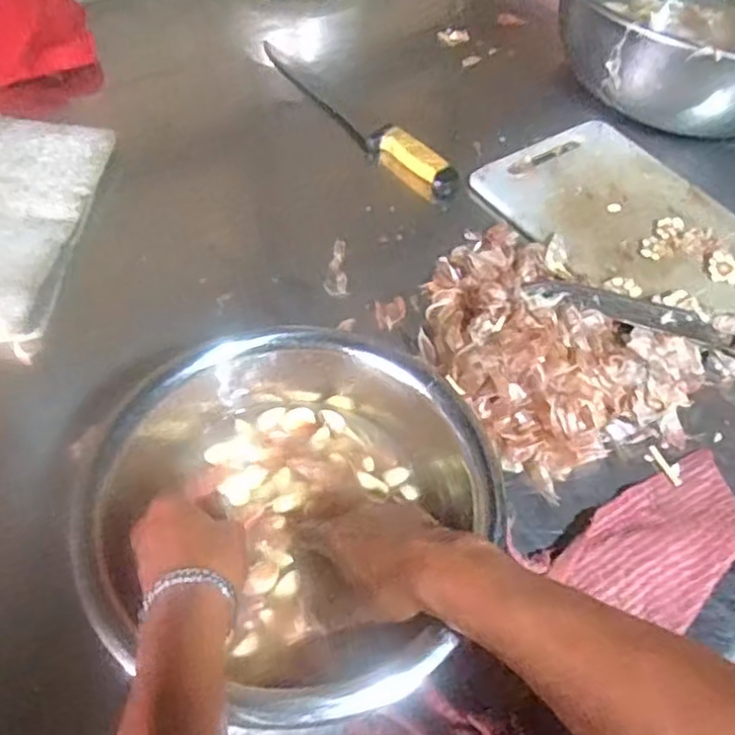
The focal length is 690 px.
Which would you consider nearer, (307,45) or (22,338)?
(22,338)

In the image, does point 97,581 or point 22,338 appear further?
point 22,338

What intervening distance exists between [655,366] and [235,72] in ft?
2.223

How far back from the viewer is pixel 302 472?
565 mm

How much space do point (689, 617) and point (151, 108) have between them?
0.864 meters

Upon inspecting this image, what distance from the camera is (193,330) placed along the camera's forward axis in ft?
2.225

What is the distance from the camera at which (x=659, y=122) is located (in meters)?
0.892

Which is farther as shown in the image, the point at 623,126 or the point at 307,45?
the point at 307,45

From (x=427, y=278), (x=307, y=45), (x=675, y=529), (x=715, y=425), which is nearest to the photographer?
(x=675, y=529)

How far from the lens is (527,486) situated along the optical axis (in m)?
0.603

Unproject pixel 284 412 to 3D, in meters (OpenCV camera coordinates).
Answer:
(-0.073, 0.039, 0.600)

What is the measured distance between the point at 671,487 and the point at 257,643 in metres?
0.382

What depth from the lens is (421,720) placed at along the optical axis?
0.460 m

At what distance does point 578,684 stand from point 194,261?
563 mm

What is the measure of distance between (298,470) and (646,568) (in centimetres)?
29.5

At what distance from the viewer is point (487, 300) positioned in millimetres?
671

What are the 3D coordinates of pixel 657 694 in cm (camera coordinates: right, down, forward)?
(13.8, 15.5, 32.6)

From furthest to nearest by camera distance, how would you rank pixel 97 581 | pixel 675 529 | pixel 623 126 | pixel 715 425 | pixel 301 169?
pixel 623 126
pixel 301 169
pixel 715 425
pixel 675 529
pixel 97 581

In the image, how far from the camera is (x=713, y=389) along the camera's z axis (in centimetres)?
67.6

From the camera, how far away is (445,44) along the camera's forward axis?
1063mm

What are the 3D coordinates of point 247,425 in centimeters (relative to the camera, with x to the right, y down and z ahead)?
(-10.3, 5.0, 59.0)

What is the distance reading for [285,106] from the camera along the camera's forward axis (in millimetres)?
895

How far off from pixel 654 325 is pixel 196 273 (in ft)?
1.573
